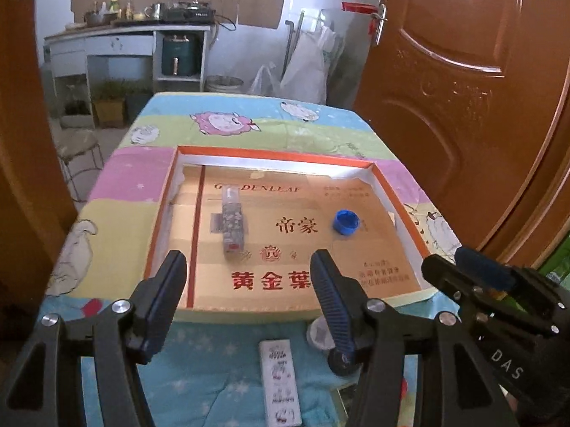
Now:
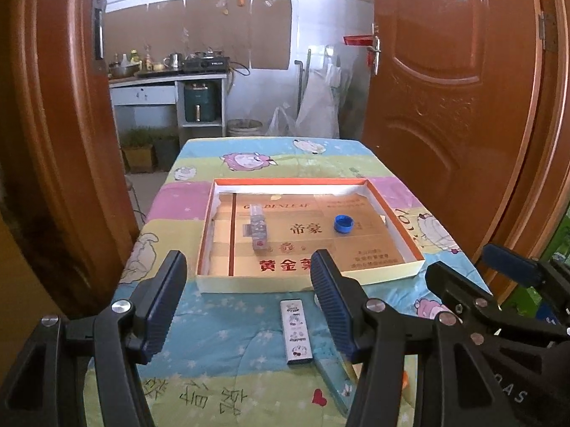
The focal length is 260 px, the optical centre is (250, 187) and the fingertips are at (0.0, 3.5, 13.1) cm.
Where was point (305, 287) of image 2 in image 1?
[294, 317]
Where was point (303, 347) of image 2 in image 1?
[290, 411]
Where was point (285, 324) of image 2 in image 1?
[266, 378]
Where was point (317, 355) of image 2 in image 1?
[308, 421]
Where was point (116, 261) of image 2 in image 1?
[42, 262]
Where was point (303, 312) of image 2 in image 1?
[291, 359]
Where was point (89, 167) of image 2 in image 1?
out of view
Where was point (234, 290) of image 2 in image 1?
[195, 317]
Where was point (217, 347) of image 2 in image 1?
[172, 403]
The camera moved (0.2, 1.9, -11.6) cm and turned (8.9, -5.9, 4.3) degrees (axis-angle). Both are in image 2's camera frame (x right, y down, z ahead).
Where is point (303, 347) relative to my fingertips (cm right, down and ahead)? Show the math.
Match in image 1: (290, 411)
Lens distortion: too large to triangulate
Depth by eye ≈ 22.0 cm
Right of the camera ≈ 5.3 cm
Down from the camera ≈ 16.0 cm
Offset = (right, down, depth) - fingertips = (5.3, 16.0, 22.0) - (0.0, 3.5, 13.1) = (5.3, 12.5, 8.9) cm
Between the fingers? no
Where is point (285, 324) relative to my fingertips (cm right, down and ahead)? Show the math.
Match in image 1: (266, 378)
Lens distortion: too large to triangulate
Depth by eye ≈ 24.6 cm
Right of the camera ≈ 3.7 cm
Down from the camera ≈ 14.5 cm
Offset = (right, down, depth) - fingertips = (3.7, 14.5, 24.6) - (0.0, 3.5, 13.1) = (3.7, 11.0, 11.5) cm
Between the fingers? no
